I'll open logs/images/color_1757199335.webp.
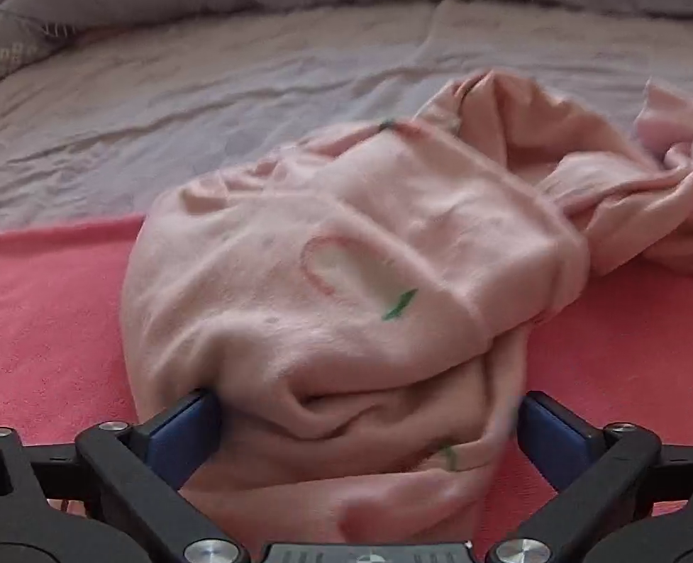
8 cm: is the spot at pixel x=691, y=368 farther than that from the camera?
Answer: Yes.
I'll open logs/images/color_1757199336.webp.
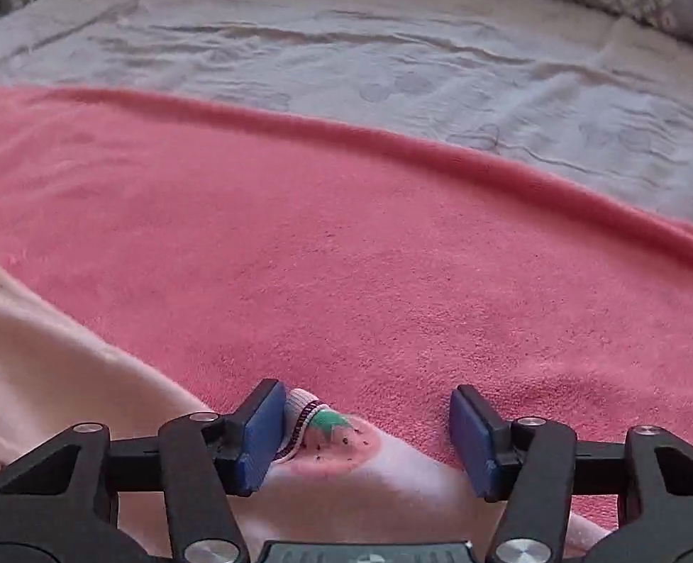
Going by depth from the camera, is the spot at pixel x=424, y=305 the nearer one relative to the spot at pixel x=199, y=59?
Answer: Yes.
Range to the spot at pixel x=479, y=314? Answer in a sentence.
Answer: It's 19.5 cm away.
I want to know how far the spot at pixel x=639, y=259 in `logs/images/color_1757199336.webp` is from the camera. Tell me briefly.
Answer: Estimated at 22.3 cm.
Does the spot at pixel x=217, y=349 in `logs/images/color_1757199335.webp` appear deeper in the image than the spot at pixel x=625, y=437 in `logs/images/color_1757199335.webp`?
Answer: Yes.
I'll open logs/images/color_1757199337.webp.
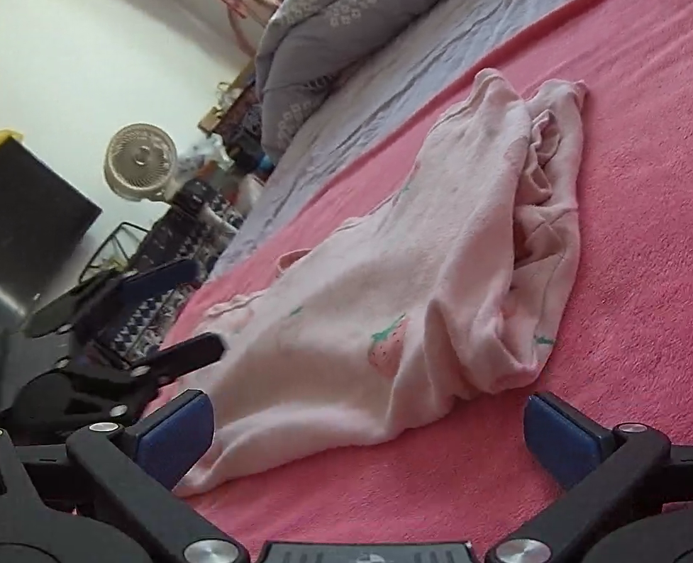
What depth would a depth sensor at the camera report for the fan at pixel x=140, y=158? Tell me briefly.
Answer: 171.4 cm from the camera.
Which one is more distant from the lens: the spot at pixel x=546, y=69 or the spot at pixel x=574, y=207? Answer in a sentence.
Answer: My answer is the spot at pixel x=546, y=69.
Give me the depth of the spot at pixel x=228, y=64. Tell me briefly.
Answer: 275.3 cm from the camera.
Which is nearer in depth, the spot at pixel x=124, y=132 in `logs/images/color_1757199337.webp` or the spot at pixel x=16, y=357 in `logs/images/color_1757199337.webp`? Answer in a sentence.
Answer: The spot at pixel x=16, y=357 in `logs/images/color_1757199337.webp` is in front.
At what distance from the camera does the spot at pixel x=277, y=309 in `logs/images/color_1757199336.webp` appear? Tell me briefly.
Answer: 19.3 cm or so.
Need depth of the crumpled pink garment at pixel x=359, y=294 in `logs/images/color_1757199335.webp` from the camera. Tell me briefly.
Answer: Roughly 14.1 cm from the viewpoint.
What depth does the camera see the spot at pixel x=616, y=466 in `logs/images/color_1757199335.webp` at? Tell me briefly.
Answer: 7.6 cm.
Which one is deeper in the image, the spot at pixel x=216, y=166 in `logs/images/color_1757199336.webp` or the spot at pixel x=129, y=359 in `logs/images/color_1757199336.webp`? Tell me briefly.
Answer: The spot at pixel x=216, y=166 in `logs/images/color_1757199336.webp`, I'd say.
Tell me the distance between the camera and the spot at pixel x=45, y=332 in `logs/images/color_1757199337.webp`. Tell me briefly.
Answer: Looks like 32.2 cm.
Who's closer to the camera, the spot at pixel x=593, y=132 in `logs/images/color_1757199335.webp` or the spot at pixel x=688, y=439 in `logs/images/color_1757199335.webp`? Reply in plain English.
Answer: The spot at pixel x=688, y=439 in `logs/images/color_1757199335.webp`, by the look of it.
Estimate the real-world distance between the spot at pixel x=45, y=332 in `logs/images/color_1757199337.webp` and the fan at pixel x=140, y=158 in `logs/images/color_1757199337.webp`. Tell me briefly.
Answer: Straight line: 155.1 cm.
